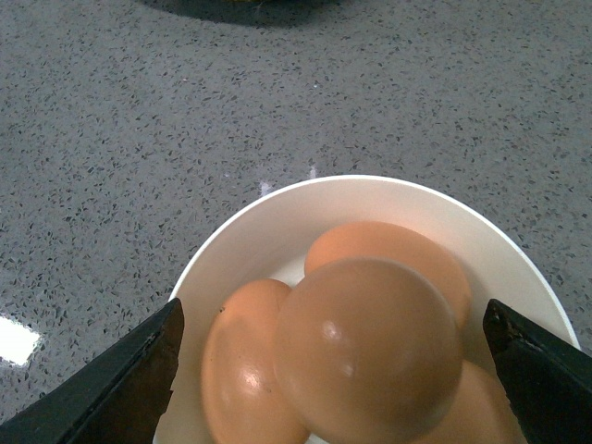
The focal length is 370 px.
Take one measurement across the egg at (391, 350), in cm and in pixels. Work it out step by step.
Actual size ≈ 3.9 cm
Edge pixels: (274, 350), (461, 350)
Size in the image = 461 − 274 = 187 px
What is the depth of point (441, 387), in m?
0.070
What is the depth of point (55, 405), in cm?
6.3
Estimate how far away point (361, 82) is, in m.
0.201
